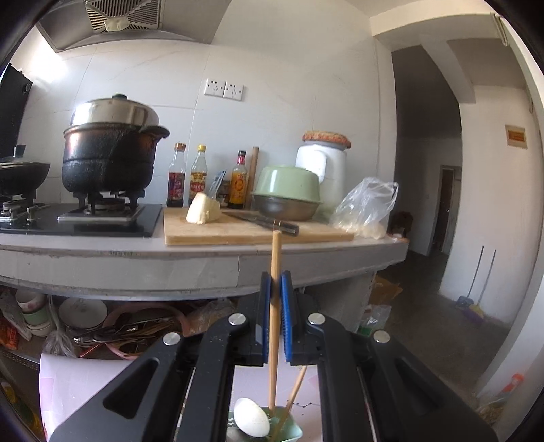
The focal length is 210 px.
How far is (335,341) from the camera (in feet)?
0.215

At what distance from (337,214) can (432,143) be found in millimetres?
4816

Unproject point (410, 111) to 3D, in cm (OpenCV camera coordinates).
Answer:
(326.8, -278.7, 354.4)

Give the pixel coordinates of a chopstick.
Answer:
[274,306]

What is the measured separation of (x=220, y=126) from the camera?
2.614 feet

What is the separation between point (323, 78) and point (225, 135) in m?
0.701

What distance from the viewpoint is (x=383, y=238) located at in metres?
0.599

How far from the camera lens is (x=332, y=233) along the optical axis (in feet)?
1.591

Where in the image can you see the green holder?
(289, 430)

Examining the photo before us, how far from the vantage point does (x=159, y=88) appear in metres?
0.636

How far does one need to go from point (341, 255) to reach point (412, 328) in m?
1.588

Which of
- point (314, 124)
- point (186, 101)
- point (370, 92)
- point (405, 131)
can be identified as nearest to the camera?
point (186, 101)

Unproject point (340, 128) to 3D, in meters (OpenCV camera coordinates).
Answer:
(0.397, -0.589, 1.074)

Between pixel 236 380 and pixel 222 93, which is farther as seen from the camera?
pixel 222 93

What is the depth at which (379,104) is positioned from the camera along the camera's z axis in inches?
47.15

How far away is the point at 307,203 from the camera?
0.571 m

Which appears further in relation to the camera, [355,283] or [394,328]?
[394,328]

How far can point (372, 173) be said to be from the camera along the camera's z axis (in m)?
1.277

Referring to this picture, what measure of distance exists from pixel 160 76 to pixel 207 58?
22.5 centimetres
